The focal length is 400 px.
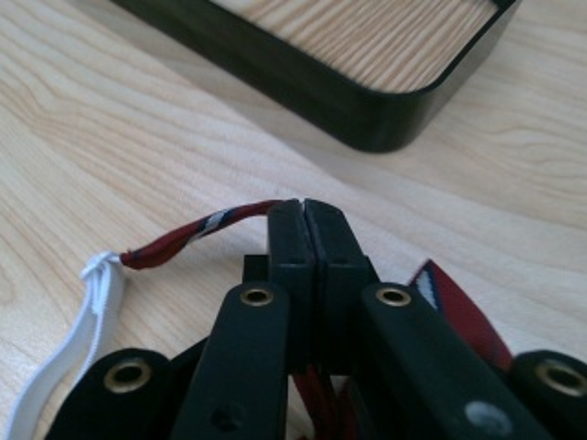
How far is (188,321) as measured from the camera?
4.67 inches

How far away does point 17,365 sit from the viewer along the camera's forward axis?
0.366ft

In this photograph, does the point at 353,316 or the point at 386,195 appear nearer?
the point at 353,316

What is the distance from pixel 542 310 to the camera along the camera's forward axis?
12.3cm

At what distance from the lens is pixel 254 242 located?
12.5 centimetres

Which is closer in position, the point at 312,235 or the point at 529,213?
the point at 312,235

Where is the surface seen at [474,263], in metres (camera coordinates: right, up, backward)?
(0.057, -0.014, -0.129)

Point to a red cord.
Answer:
(197, 228)

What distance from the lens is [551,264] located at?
130 millimetres

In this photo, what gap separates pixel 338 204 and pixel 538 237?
0.065 metres

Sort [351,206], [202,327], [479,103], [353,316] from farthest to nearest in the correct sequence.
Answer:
1. [479,103]
2. [351,206]
3. [202,327]
4. [353,316]

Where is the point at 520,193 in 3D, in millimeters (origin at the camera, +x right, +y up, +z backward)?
(78, 9, -141)

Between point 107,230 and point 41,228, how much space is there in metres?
0.024

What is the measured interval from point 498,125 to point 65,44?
0.189 metres

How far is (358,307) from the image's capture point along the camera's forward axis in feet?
0.244

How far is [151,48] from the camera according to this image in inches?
6.89

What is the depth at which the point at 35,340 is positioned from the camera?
0.115 metres
